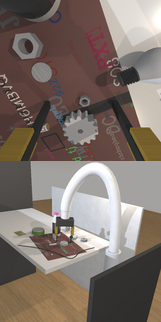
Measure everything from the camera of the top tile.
three-part end effector move to the coin at (41, 72) (m) = 0.049 left, 0.042 up and 0.005 forward
